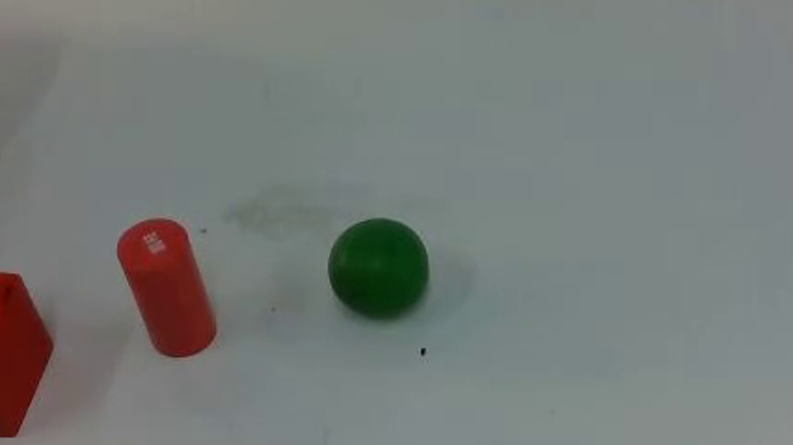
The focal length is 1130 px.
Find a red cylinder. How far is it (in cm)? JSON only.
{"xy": [157, 259], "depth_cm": 45.8}
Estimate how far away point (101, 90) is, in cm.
62.3
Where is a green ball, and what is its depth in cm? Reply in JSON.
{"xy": [376, 259], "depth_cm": 48.8}
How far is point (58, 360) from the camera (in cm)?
50.3
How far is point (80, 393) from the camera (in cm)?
49.0
